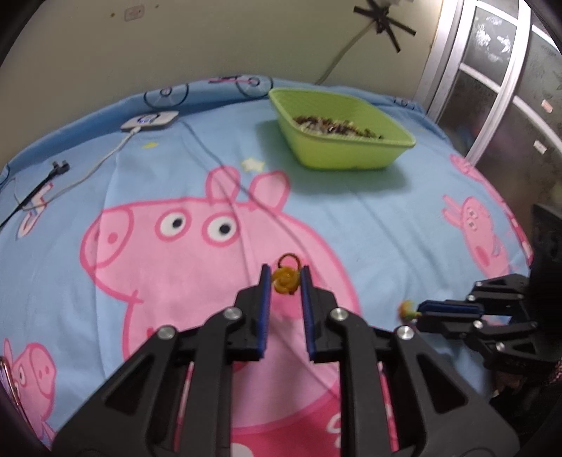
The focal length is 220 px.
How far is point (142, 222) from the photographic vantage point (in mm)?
162

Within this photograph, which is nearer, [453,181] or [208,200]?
[208,200]

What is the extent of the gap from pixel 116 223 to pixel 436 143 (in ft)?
1.95

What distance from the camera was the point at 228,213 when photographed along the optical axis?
182 mm

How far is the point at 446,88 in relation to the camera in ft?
1.42

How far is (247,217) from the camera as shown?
18.2cm

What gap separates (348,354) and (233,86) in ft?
1.27

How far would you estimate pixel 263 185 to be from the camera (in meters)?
0.21

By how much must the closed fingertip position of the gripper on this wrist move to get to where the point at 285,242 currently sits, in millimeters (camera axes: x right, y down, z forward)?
(1, -20, 41)

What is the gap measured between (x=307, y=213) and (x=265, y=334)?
13.1cm

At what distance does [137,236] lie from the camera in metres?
0.15

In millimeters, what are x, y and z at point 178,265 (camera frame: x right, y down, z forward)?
(-77, 31, 145)

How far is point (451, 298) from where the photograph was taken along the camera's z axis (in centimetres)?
15.1

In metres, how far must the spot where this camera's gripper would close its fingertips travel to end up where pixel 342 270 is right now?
0.06

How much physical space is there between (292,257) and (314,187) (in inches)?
3.45

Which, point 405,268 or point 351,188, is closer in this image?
point 405,268

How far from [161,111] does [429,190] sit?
43.9cm

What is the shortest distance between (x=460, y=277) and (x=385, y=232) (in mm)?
105

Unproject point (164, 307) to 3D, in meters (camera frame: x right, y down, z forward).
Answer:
(-0.081, 0.058, 0.124)

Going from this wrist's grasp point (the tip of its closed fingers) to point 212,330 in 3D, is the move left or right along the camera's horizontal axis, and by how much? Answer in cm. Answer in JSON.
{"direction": "left", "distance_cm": 2.5}

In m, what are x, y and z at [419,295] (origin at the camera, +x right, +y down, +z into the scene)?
(0.116, 0.062, 0.152)

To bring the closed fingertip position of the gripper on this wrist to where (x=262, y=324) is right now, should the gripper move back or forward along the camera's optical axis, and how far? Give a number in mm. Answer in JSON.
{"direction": "back", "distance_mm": 55}

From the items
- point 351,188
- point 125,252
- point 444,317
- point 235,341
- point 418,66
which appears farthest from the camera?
point 418,66

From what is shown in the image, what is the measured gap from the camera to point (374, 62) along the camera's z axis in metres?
0.39

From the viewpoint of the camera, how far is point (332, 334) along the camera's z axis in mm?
72

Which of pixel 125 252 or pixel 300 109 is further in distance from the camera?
pixel 300 109

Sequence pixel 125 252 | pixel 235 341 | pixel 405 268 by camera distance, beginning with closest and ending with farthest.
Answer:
pixel 235 341
pixel 125 252
pixel 405 268
